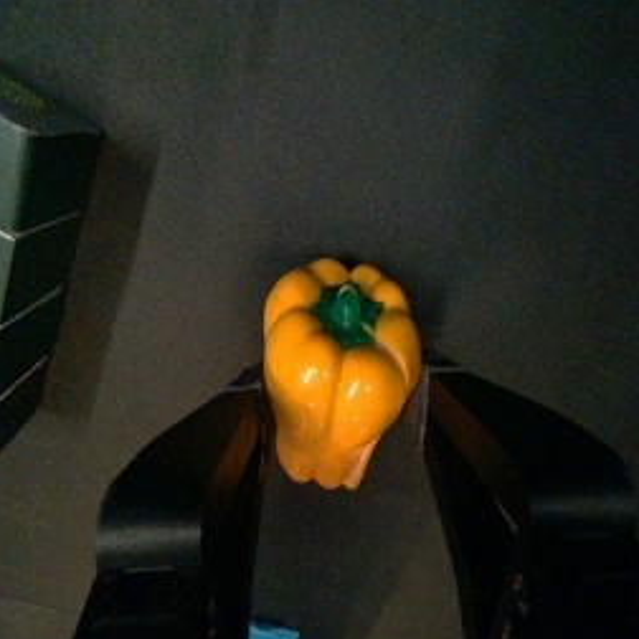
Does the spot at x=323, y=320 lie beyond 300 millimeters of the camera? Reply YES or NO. NO.
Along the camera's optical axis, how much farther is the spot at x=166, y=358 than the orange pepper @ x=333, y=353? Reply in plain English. The camera's distance to the spot at x=166, y=358 is greater than its distance to the orange pepper @ x=333, y=353 by 42 millimeters.
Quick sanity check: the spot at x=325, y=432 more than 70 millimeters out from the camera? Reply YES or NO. YES.
